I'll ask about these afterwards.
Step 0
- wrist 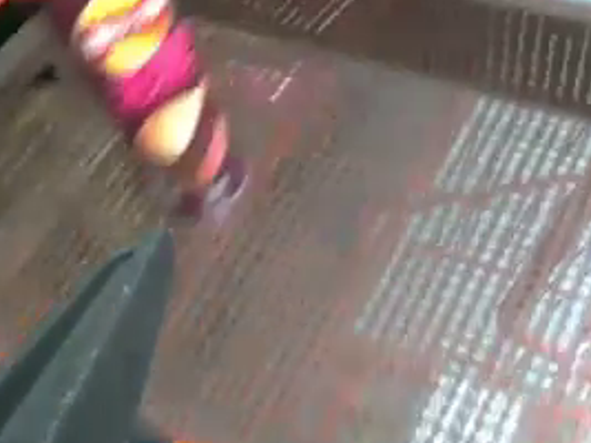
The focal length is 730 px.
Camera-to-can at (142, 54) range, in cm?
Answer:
42.1 cm
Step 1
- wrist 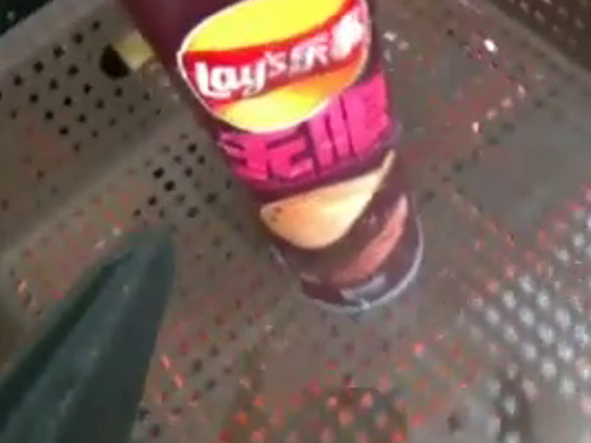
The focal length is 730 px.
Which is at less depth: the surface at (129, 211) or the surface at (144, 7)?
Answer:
the surface at (144, 7)
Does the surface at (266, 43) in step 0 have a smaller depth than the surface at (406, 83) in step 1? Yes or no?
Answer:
no
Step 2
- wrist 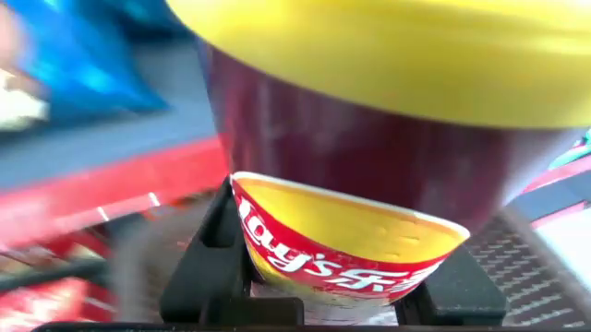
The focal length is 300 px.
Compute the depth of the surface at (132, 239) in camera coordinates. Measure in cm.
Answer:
28.5 cm
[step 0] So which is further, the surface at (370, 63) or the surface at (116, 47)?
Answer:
the surface at (370, 63)
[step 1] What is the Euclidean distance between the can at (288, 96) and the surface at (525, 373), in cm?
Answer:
18.0 cm
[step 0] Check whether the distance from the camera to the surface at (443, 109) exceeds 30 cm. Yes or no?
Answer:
yes
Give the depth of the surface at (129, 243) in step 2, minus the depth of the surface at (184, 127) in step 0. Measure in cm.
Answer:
-18.7 cm
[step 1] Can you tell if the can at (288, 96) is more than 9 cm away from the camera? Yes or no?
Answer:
yes
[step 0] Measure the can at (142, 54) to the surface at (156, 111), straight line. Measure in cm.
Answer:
4.0 cm
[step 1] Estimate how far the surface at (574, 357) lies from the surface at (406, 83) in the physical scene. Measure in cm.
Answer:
17.3 cm
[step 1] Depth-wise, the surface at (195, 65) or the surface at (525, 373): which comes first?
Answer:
the surface at (195, 65)
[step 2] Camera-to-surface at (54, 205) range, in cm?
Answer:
26.2 cm
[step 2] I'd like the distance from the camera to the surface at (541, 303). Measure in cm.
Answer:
27.9 cm
